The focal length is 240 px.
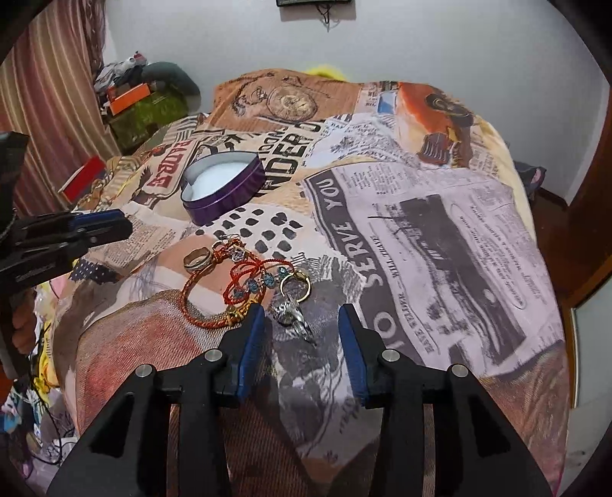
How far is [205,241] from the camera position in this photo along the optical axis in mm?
173

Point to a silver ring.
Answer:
(290, 311)

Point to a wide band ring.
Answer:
(197, 258)

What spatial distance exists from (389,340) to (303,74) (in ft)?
2.502

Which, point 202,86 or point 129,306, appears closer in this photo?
point 129,306

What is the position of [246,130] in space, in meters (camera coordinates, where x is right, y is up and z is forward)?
(-0.120, 0.281, 0.483)

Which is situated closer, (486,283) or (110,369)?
(110,369)

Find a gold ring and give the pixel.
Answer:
[295,288]

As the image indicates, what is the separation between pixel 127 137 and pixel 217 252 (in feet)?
5.806

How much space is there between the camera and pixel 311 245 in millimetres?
163

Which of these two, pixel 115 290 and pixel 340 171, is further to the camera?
pixel 340 171

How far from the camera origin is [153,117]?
3.785 ft

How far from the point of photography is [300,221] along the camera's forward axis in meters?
0.180

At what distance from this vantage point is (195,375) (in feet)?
0.211

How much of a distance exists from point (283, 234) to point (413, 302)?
4.01 inches

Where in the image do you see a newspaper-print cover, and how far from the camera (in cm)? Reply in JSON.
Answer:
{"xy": [440, 237], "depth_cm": 18.4}

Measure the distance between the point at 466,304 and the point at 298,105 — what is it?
0.573 metres

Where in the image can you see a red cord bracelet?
[245,281]

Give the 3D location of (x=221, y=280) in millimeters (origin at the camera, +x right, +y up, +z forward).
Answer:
(-50, -18, 148)

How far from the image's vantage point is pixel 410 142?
0.338m

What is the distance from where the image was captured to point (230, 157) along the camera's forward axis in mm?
266

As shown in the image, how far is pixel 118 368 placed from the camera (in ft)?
0.301
